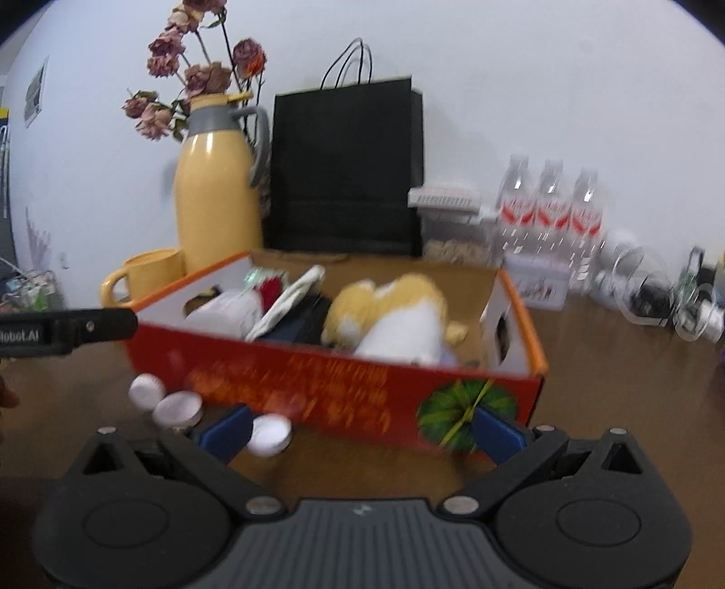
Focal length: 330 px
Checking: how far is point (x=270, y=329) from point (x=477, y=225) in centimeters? About 33.0 centimetres
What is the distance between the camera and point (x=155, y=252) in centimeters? About 47.4 centimetres
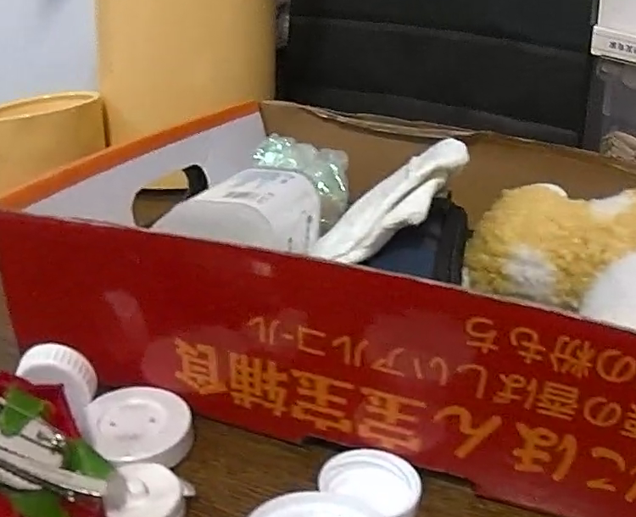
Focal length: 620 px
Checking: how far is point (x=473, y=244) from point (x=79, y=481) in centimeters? About 17.6 centimetres
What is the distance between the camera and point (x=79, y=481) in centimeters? About 15.4 centimetres
